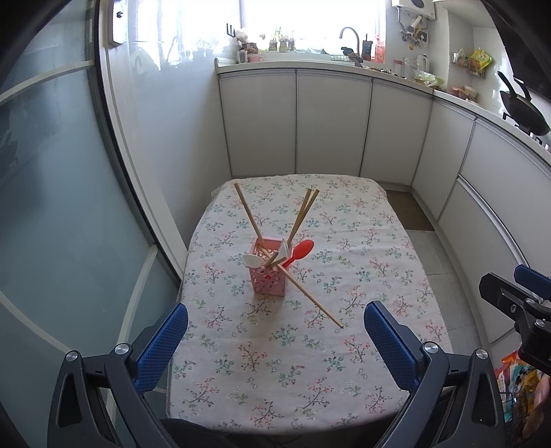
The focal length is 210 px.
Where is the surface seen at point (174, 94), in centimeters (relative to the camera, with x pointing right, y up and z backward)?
(-34.1, 49.0, -51.9)

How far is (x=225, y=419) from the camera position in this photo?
0.864 feet

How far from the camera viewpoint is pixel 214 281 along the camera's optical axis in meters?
0.469

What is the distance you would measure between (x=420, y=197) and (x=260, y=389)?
1.380 m

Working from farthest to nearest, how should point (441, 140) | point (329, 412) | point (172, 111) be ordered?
point (441, 140), point (172, 111), point (329, 412)

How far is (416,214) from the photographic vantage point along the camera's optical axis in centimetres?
113.1

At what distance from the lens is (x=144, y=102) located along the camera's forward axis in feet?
1.278

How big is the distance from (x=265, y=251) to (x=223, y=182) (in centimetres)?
85.4

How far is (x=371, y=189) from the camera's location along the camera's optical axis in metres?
0.724

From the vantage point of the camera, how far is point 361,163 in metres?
1.161

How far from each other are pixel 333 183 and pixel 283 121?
0.543m

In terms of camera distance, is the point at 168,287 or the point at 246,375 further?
the point at 168,287

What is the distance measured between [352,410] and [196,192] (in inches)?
34.26

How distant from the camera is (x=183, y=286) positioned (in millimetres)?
446

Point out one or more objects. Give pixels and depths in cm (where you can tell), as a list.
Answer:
- pink perforated utensil holder (269, 277): 39.5 cm
- red spoon (300, 251): 32.5 cm
- floral tablecloth (310, 344): 36.8 cm
- glass door (51, 206)
- black wok (523, 107)
- white spoon (253, 261): 35.0 cm

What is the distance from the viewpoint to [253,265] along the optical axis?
1.167 feet

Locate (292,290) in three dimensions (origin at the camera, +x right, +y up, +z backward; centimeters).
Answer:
(3.4, -10.5, -45.3)

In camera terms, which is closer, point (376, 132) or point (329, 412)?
point (329, 412)
